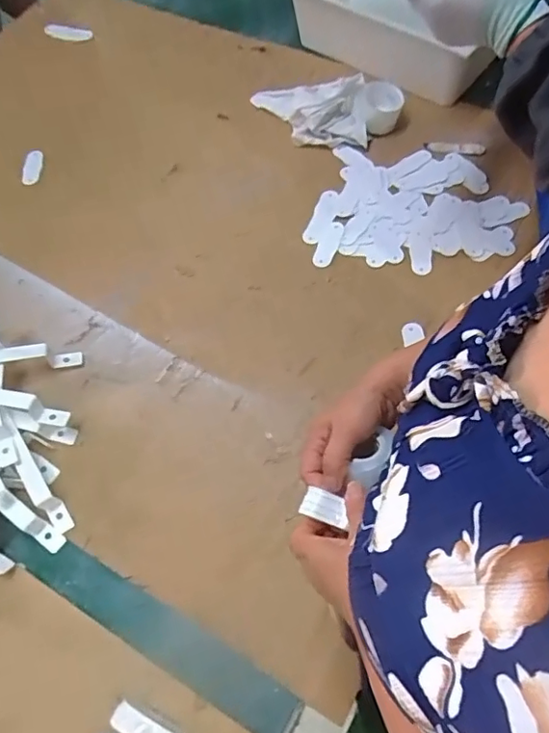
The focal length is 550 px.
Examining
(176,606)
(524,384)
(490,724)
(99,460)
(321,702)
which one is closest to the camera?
(490,724)

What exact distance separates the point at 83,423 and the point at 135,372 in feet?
0.297

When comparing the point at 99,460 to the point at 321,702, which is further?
the point at 99,460

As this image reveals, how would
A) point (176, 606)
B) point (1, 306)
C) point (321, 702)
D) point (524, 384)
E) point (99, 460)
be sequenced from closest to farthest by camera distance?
point (524, 384), point (321, 702), point (176, 606), point (99, 460), point (1, 306)

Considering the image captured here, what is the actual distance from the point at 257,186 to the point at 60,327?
0.357 metres

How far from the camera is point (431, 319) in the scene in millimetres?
715

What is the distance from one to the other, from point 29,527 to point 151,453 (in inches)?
6.15

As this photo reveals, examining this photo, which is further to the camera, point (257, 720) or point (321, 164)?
point (321, 164)

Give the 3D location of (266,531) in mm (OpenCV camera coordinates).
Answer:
(-8, 187, 630)

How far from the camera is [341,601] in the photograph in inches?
16.70

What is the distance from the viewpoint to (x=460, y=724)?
0.197m

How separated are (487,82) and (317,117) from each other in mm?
316

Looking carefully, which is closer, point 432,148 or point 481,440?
point 481,440

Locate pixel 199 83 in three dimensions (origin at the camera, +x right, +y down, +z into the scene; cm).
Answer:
(-14.8, -56.5, 109.0)

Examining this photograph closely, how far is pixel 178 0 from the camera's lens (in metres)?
1.136

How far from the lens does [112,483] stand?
2.238 feet

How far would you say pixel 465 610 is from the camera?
207 millimetres

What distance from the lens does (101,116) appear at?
1.236m

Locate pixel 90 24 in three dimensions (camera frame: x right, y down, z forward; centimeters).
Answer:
(-37.4, -69.7, 112.2)

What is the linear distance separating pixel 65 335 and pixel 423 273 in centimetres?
50.3

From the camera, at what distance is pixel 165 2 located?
1.140 metres

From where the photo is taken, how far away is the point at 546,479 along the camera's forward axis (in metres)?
0.186

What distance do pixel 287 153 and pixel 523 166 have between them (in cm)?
36.2
